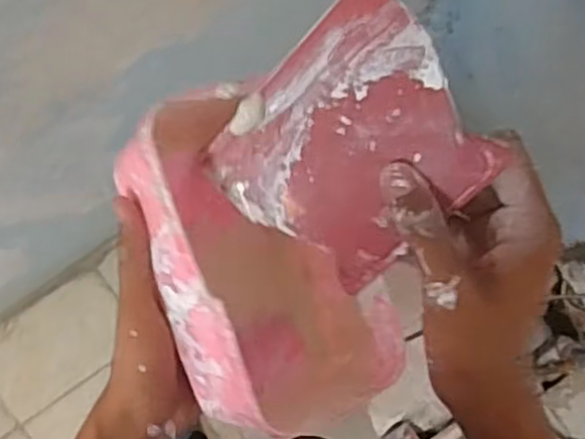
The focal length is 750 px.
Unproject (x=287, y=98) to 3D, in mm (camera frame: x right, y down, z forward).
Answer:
(-3, -57, 377)

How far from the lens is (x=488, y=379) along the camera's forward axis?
35.6 cm

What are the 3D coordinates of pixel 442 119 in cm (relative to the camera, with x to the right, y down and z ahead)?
(6.8, -4.4, 36.1)

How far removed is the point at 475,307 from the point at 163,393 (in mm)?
187

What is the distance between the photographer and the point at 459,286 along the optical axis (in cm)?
34.2

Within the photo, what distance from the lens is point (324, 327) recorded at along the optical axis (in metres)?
0.48

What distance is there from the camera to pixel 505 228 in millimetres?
364

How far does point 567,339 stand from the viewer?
1.57m

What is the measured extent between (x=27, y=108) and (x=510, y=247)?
58.7cm

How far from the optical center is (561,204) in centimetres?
140.8

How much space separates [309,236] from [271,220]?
0.02 m

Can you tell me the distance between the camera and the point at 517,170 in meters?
0.36

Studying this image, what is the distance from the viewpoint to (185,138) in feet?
1.50

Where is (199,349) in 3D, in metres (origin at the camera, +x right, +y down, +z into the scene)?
(-0.051, 0.072, 0.406)

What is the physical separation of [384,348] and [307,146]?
0.13 m

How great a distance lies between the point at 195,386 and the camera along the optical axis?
1.385 ft
